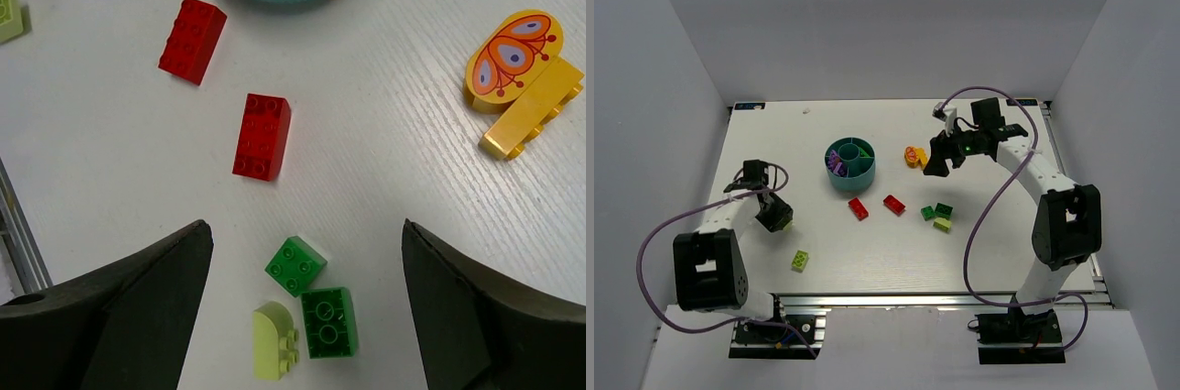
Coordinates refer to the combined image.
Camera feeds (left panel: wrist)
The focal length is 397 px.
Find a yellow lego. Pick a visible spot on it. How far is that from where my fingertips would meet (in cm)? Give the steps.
Where the fingertips would meet: at (306, 230), depth ≈ 14.9 cm
Yellow lego: at (533, 110), depth ≈ 23.4 cm
Ahead = object depth − fingertip depth = 23.4 − 14.9 = 8.5 cm
Right of the fingertips ≈ 13.2 cm
Down from the fingertips ≈ -6.2 cm
Total distance = √(ahead² + right² + down²) = √(8.5² + 13.2² + (-6.2)²) = 16.9 cm
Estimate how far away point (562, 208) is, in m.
0.256
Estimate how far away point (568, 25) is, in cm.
25.9
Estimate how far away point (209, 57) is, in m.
0.333
